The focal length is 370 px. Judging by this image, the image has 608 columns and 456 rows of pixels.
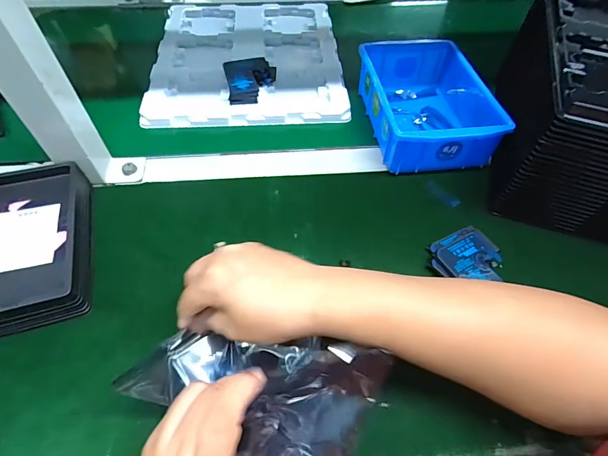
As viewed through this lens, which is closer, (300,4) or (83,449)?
(83,449)

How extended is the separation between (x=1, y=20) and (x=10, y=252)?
0.191m

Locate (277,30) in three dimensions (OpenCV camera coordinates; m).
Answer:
(-0.047, -0.344, 0.638)

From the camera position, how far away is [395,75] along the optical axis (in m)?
0.528

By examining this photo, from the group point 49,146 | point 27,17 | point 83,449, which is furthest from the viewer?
point 49,146

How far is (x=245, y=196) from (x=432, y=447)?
0.962 feet

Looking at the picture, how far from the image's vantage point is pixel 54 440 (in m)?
0.266

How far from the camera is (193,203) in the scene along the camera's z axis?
40.9 cm

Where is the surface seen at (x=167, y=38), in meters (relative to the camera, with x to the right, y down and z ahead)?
(-0.223, -0.310, 0.600)

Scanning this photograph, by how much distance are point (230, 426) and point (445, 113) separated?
466 mm

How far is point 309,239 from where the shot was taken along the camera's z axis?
38.1 centimetres

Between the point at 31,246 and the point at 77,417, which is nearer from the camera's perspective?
the point at 77,417

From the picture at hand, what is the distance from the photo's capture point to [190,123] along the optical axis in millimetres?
486

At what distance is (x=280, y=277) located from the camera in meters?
0.236

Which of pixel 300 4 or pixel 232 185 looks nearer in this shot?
pixel 232 185

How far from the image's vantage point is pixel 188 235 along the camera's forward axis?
0.384 m

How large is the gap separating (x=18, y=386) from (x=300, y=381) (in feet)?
0.768

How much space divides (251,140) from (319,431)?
0.458 m

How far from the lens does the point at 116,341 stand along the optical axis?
1.042 feet

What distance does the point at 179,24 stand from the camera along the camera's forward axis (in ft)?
2.080

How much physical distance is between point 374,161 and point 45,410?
398 millimetres

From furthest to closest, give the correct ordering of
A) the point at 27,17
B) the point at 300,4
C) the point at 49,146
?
the point at 300,4
the point at 49,146
the point at 27,17

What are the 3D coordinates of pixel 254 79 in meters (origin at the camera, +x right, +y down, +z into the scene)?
(-0.067, -0.202, 0.497)
